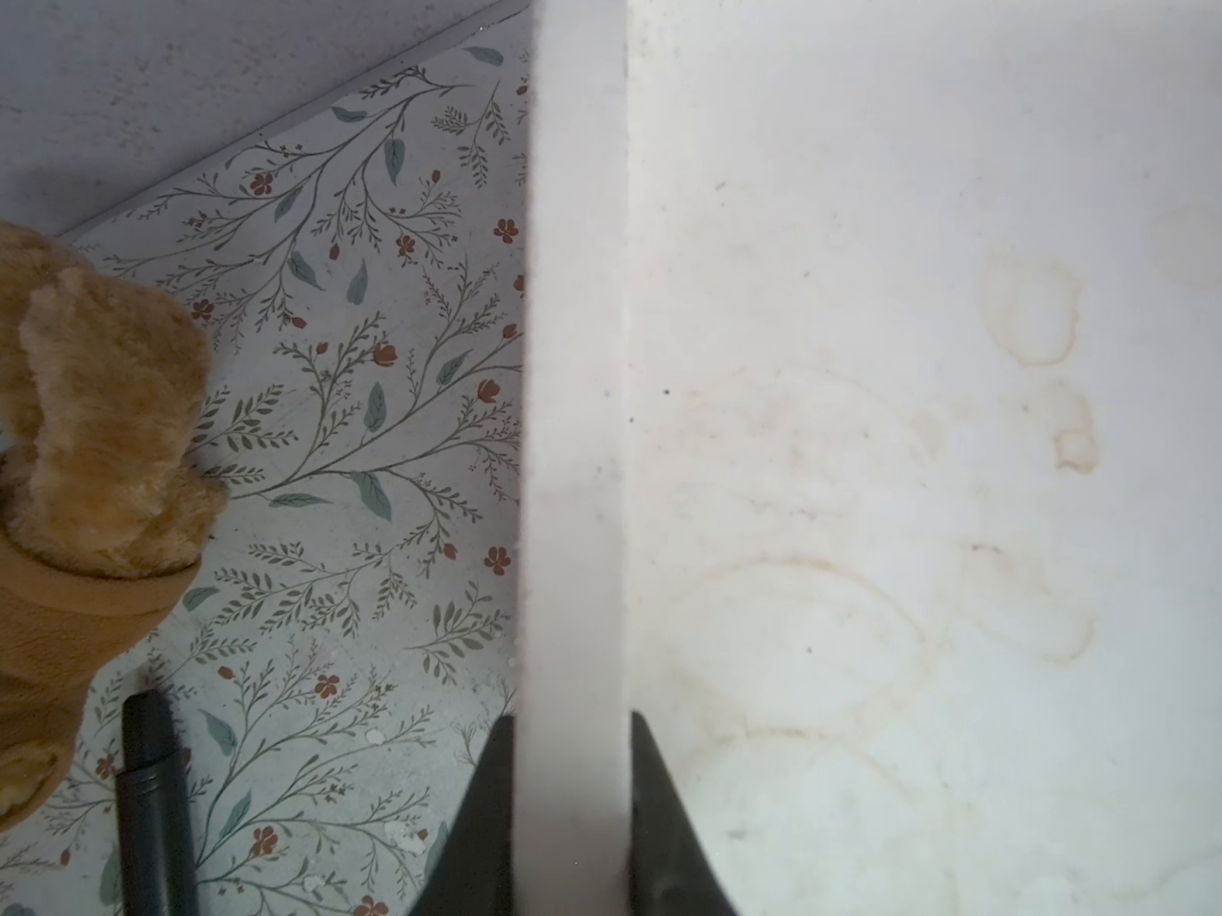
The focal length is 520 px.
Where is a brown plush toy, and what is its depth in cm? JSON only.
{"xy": [52, 552], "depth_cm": 24.5}
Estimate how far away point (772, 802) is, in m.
0.10
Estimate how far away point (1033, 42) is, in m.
0.12
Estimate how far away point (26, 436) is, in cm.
26.0
